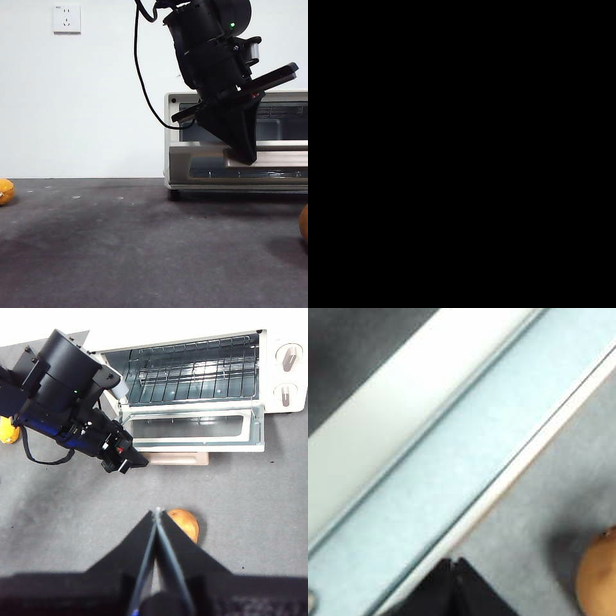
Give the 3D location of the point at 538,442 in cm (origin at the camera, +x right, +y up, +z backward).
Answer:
(1.5, 0.4, -11.1)

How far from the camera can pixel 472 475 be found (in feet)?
0.359

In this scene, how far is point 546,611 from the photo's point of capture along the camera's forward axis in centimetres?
23.4

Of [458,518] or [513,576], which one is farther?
[513,576]

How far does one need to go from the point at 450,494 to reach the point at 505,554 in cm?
12.9

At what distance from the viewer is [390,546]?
10.7cm

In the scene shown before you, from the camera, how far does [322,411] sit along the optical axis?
21.4 cm

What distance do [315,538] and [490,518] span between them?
0.127m

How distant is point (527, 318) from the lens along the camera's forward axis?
0.118 metres

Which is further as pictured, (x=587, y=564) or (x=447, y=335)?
(x=587, y=564)

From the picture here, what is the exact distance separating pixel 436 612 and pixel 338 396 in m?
0.135

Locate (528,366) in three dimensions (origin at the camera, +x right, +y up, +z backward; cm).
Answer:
(1.4, 2.0, -11.4)

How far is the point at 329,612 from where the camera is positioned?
0.105 m

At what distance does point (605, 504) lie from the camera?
0.800ft

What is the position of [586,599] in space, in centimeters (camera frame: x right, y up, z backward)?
(4.9, -5.5, -21.9)

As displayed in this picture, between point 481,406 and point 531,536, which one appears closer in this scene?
point 481,406

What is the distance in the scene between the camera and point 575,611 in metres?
0.237

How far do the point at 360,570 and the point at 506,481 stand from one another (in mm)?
34

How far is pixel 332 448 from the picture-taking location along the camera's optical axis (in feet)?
0.381

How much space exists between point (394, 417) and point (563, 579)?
0.147 metres

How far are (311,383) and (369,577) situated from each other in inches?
5.03
